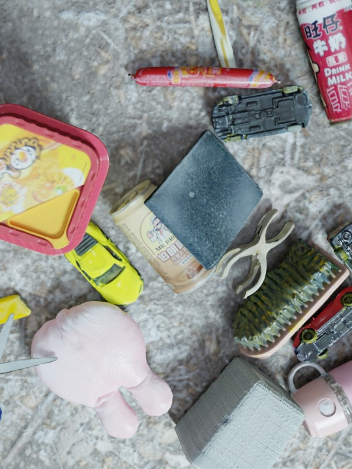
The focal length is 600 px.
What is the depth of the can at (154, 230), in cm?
62.4
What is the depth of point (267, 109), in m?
0.61
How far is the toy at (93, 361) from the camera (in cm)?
64.7
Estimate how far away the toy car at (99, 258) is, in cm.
63.5
